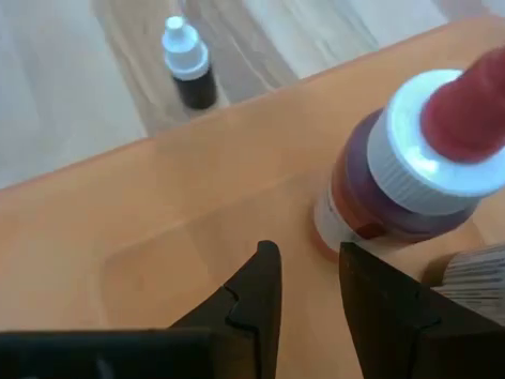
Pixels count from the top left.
Judging sizes from this photo as if everything were the same distance away, would you underestimate or overestimate the size of the red-capped food coloring bottle at (x=433, y=151) relative to the white cap at (x=186, y=55)? -> Overestimate
For an arm entering from the left edge of the camera's view, which of the red-capped food coloring bottle at (x=433, y=151) or the white cap at (x=186, y=55) is first in line? -> The white cap
Is the red-capped food coloring bottle at (x=433, y=151) less or more of a hazard to an arm working on the left side of the view than to one on the right? -> Less
Coming at the white cap at (x=186, y=55) from the side nearest the gripper: is that from the left or right in the image? -> Right
If a point cloud filter discards everything nearer than a cutoff distance, which of the red-capped food coloring bottle at (x=433, y=151) or the white cap at (x=186, y=55) could survive while the other is cut? -> The white cap
